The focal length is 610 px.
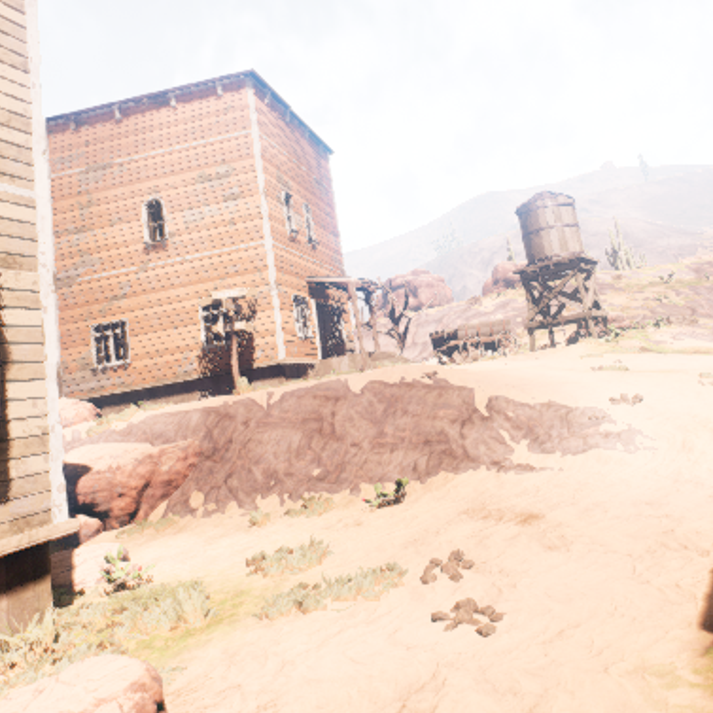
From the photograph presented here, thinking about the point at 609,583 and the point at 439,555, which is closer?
the point at 609,583

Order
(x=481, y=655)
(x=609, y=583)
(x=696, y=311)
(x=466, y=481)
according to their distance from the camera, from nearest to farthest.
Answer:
(x=481, y=655), (x=609, y=583), (x=466, y=481), (x=696, y=311)

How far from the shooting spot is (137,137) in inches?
880

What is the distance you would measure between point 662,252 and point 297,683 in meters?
70.0

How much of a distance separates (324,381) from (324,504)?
13.3 ft

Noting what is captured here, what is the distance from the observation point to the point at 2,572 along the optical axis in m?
7.59

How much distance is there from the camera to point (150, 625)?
6.53 meters

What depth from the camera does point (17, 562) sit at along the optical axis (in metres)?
7.74

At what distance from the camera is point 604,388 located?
508 inches

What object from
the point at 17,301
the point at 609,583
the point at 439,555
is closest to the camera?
the point at 609,583

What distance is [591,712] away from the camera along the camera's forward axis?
11.4ft

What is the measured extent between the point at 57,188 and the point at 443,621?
901 inches

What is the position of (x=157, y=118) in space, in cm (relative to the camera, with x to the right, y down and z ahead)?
(-696, -865, 2211)

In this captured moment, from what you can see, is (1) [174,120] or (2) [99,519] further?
(1) [174,120]

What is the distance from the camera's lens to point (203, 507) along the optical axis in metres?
13.1

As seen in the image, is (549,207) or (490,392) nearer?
(490,392)

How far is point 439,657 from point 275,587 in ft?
10.1

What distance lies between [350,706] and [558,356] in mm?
19558

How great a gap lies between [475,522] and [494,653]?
3.81 metres

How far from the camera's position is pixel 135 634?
672 cm

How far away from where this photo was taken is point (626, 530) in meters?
6.42

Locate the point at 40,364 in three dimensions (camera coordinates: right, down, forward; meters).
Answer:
(-3.68, 0.00, 8.07)

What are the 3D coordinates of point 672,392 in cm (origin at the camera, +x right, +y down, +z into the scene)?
(667, 76, 1207)
